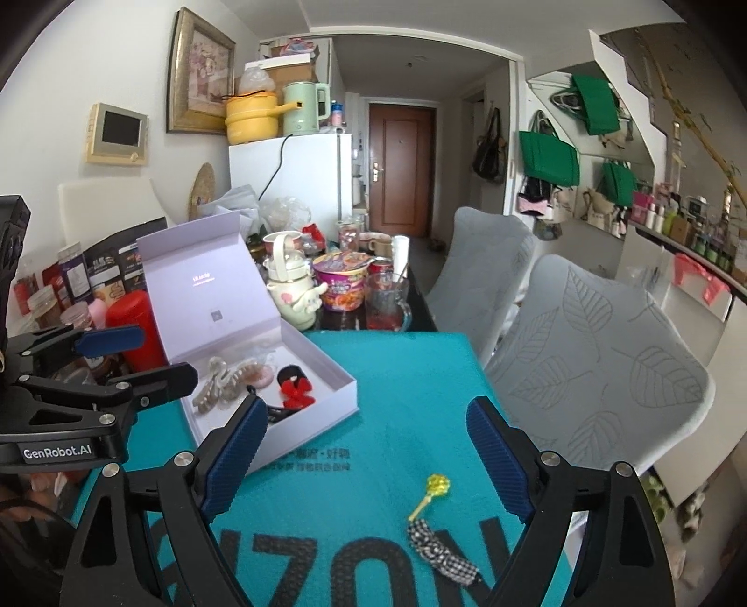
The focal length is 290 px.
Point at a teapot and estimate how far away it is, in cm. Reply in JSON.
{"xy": [294, 293], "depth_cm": 52.6}
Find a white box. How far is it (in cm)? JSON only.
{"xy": [211, 302], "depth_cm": 46.1}
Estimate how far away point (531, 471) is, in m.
0.065
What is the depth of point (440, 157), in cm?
329.3
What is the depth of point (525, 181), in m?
1.563
